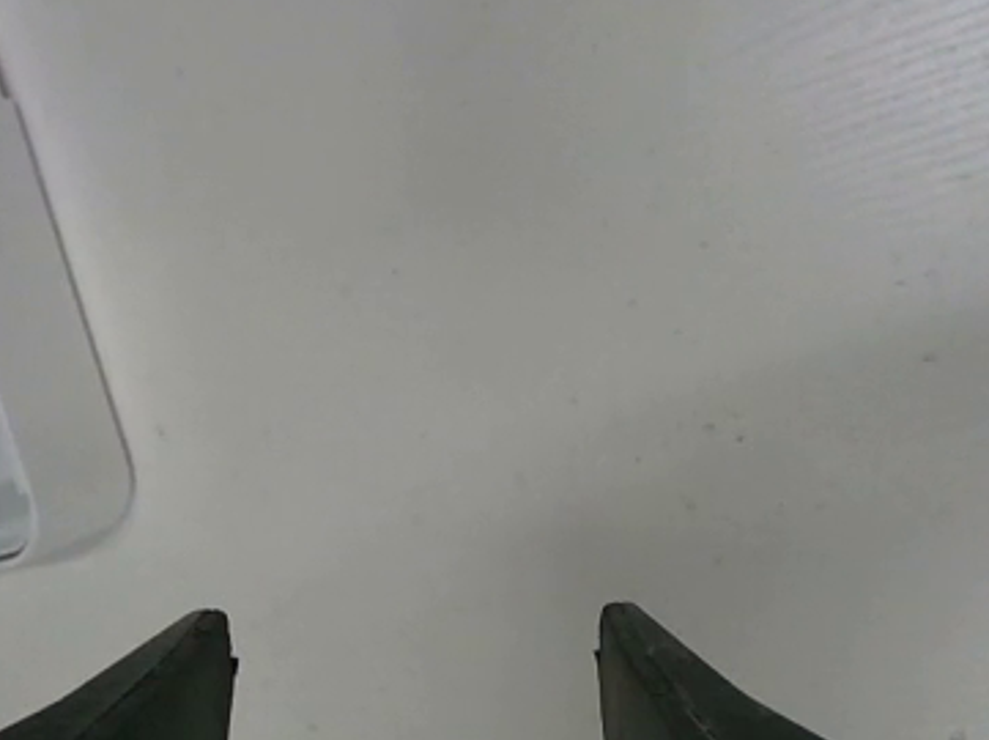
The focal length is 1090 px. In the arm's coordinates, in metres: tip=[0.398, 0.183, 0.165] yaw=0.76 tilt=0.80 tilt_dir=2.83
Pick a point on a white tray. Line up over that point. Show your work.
White tray: at (36, 489)
Spot straight below the gripper: (675, 471)
Offset right in the image ≈ -0.173 m
Offset up in the image ≈ -0.009 m
Image right, in the arm's axes = (cos(yaw), sin(yaw)) = (cos(0.76), sin(0.76)) = (0.725, 0.689)
Image up, in the arm's axes = (-sin(yaw), cos(yaw)) = (-0.689, 0.725)
Move = offset right × image right + offset up × image up = -0.173 × (0.725, 0.689) + (-0.009) × (-0.689, 0.725) = (-0.119, -0.126) m
New position = tip + move = (0.398, 0.183) + (-0.119, -0.126) = (0.279, 0.057) m
Length of the move = √((-0.119)² + (-0.126)²) = 0.173 m
Lined up already (within 0.02 m)? 0.173 ≥ 0.02, so no
